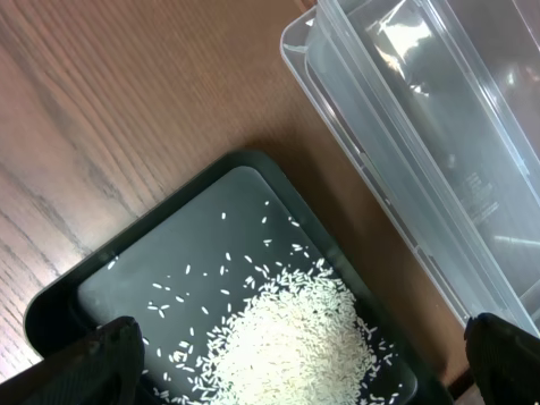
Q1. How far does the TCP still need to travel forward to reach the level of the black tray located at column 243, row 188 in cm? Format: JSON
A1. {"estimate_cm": 19.0}

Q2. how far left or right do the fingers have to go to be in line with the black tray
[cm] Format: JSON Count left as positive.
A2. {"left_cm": 4.5}

